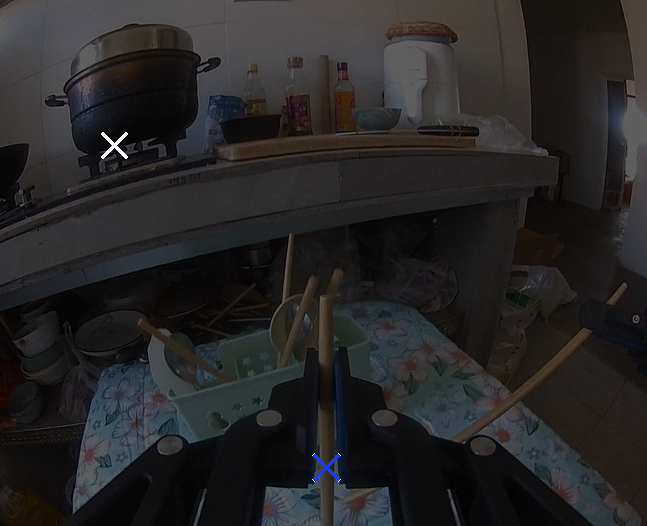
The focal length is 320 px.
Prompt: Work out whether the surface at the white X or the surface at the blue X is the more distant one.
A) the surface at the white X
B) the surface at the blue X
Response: A) the surface at the white X

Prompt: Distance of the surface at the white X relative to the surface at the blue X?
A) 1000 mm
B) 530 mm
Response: B) 530 mm

